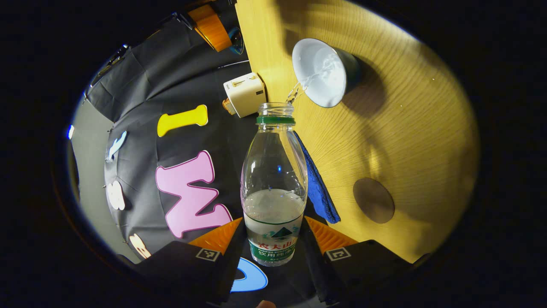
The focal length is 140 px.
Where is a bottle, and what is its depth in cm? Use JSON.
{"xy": [274, 171], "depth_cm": 9.4}
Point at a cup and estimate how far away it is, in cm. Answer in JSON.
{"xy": [316, 57], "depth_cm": 7.5}
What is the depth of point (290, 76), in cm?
23.0
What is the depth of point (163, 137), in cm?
52.5
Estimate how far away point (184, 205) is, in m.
0.409
